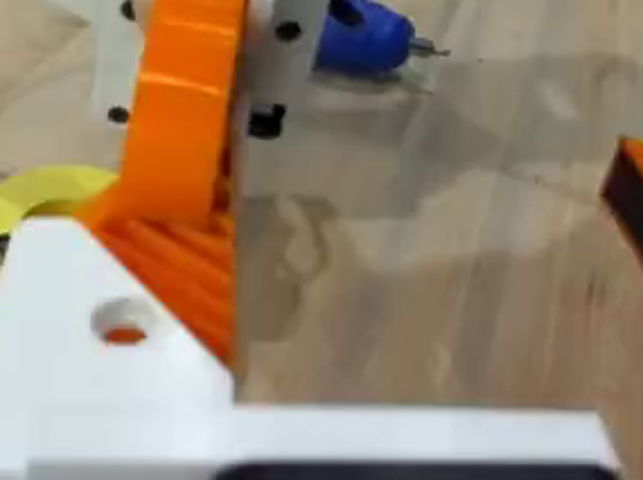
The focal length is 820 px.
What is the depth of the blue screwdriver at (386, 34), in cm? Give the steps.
True size ~ 4.0 cm
Endpoints: (378, 74), (391, 10)
Size in pixels = sqrt((391 - 378)**2 + (74 - 10)**2) = 65 px
Distance = focal length * true size / size in pixels = 820 * 4.0 / 65 = 50.5 cm
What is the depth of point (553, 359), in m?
0.354
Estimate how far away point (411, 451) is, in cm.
9.9
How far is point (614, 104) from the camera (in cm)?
51.4
